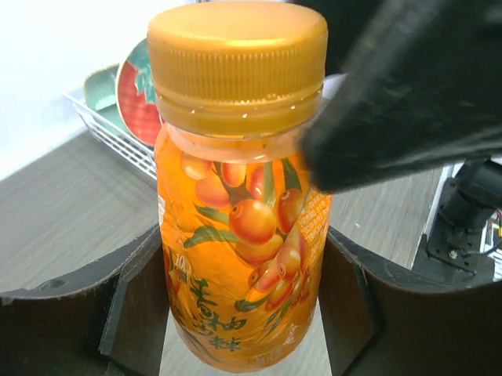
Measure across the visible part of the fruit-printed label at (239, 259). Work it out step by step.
Real size ≈ 5.2 cm
Edge pixels: (164, 248), (320, 271)
Size in the image = sqrt((320 - 164)^2 + (271 - 248)^2) = 158 px
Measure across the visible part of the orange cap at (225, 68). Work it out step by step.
Real size ≈ 3.7 cm
Edge pixels: (151, 68), (323, 68)
Size in the image = 323 - 151 = 172 px
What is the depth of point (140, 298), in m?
0.09
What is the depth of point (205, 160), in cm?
7.1
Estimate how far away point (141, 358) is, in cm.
9.5
